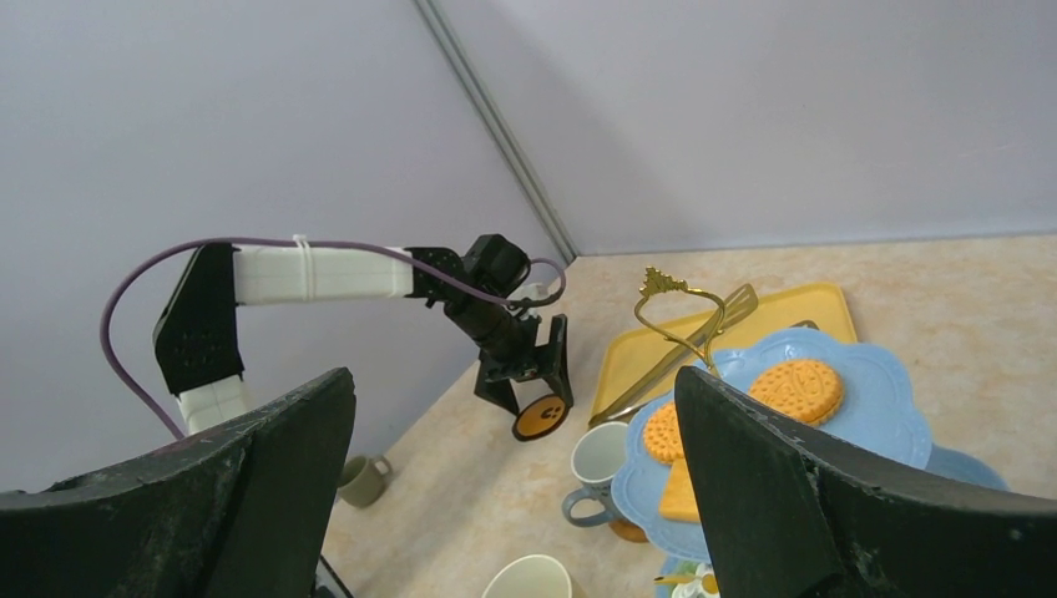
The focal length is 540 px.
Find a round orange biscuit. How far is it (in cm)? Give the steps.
Position in the image: (798, 386)
Edges: (766, 370), (839, 406)
Apparent size = sqrt((839 - 766)^2 + (406 - 370)^2) = 81 px
Actual size ≈ 4.4 cm
Distance = focal length * actual size / apparent size = 540 * 4.4 / 81 = 29.3 cm
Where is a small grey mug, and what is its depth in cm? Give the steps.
Position in the image: (362, 482)
Edges: (354, 504), (372, 457)
Apparent size = sqrt((372 - 354)^2 + (504 - 457)^2) = 50 px
Actual size ≈ 7.2 cm
Distance = focal length * actual size / apparent size = 540 * 7.2 / 50 = 77.8 cm
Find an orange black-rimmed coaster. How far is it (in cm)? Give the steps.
Position in the image: (541, 416)
Edges: (515, 435), (563, 402)
Apparent size = sqrt((563 - 515)^2 + (435 - 402)^2) = 58 px
Actual size ≈ 8.0 cm
Distance = focal length * actual size / apparent size = 540 * 8.0 / 58 = 74.5 cm
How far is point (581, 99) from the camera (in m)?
0.892
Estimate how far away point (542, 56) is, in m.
0.886
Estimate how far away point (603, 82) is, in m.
0.841
